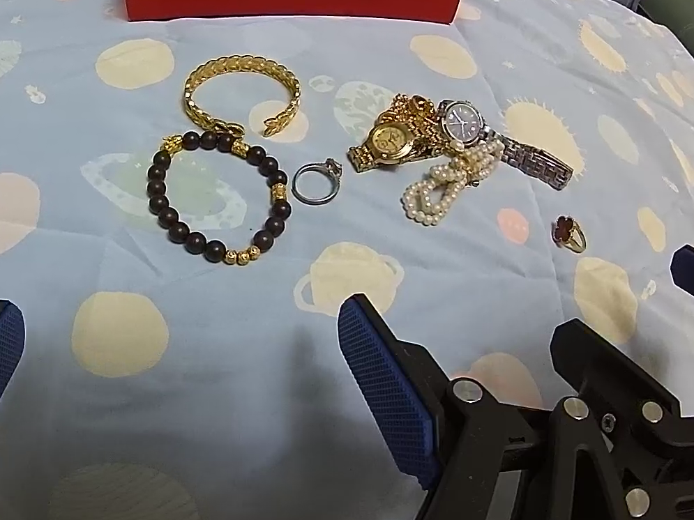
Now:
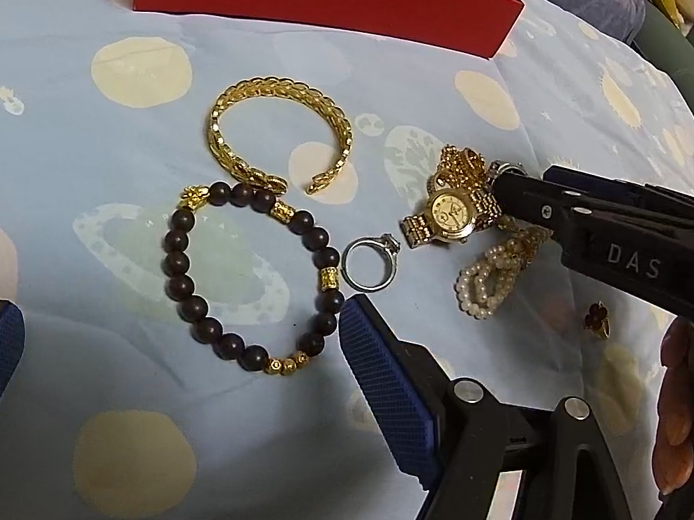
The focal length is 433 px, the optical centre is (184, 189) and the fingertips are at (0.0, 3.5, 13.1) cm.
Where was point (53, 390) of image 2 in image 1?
[58, 283]
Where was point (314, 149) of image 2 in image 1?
[272, 105]
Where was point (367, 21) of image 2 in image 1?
[331, 6]
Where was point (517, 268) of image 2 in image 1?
[463, 181]
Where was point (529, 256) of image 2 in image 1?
[474, 171]
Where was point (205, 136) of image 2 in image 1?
[182, 103]
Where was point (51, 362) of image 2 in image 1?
[59, 263]
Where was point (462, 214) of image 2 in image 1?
[400, 140]
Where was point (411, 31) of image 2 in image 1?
[372, 9]
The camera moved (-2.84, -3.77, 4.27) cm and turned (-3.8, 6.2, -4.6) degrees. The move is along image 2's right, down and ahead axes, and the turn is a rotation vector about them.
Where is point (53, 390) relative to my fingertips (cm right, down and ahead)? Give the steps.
Match in image 1: (58, 283)
Lens distortion: too large to triangulate
Depth by eye ≈ 11.2 cm
Right of the camera ≈ -3.8 cm
Down from the camera ≈ 5.8 cm
From the fingertips = (right, down, depth) - fingertips = (-3.8, 5.8, 11.2) - (0.0, 3.5, 13.1) = (-3.8, 2.3, -1.9) cm
Between the fingers? no
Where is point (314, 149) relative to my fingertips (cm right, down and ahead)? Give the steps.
Match in image 1: (272, 105)
Lens distortion: small
With the camera's turn undone = (272, 105) rotated by (3.8, -6.2, 4.6) degrees = (233, 82)
Disparity in x = 233 - 314 = -81 px
Pixels from centre = 233 - 184 = 49 px
Depth = (focal length * move right - pixels from centre * move ahead) / disparity = (433 * (-2.84) - 49 * 4.27) / (-81) = (-1229.72 - 209.23) / (-81) = -1438.95 / (-81) = 17.8 cm
Right of the camera ≈ 5.5 cm
Down from the camera ≈ -1.7 cm
From the fingertips = (right, down, depth) - fingertips = (5.5, -1.7, 17.8) - (0.0, 3.5, 13.1) = (5.5, -5.2, 4.7) cm
Between the fingers? no
